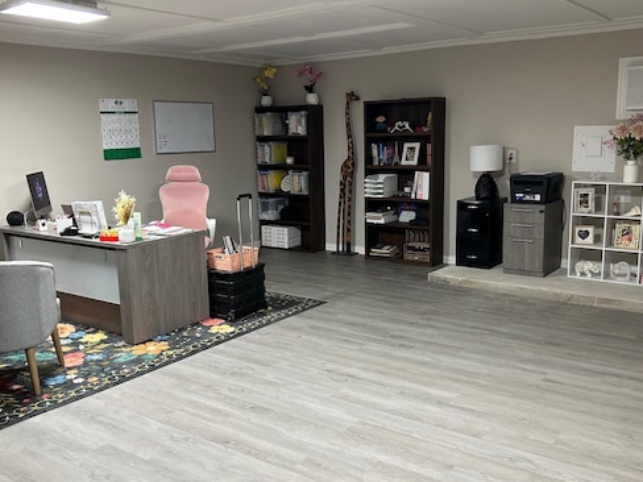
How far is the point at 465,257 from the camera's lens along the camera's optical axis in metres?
6.37

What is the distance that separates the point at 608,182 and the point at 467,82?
6.07 ft

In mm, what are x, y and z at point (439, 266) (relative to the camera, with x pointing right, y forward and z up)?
(1303, 6799, -283)

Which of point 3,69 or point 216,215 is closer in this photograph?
point 3,69

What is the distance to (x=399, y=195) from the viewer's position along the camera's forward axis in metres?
7.07

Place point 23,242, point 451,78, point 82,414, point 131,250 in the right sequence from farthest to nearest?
point 451,78, point 23,242, point 131,250, point 82,414

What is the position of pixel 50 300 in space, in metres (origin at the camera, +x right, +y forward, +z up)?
(-1.62, 3.68, -0.36)

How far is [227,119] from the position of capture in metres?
7.63

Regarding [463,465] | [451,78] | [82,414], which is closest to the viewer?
[463,465]

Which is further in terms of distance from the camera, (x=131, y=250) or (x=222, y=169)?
(x=222, y=169)

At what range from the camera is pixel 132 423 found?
128 inches

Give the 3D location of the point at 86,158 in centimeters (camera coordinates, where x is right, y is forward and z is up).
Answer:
(-237, 621, 83)

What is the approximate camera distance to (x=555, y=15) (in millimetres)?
4996

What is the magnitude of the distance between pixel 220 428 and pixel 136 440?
0.42m

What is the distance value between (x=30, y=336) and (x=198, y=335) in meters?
1.33

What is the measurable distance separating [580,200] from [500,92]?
1.43m

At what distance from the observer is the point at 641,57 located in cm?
551

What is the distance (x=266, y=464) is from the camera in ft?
9.24

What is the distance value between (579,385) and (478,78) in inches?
151

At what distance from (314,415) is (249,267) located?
2.03 meters

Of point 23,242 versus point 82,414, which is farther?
point 23,242

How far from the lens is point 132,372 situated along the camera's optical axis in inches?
155

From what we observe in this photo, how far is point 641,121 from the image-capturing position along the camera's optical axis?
543 cm
